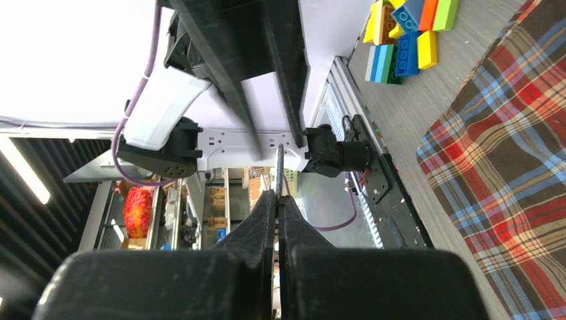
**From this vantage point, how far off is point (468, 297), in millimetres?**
31mm

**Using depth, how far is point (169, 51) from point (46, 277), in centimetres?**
376cm

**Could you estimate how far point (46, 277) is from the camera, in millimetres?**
2935mm

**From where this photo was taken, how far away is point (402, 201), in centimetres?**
49cm

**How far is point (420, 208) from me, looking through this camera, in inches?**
18in

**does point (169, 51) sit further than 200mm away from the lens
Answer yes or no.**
yes

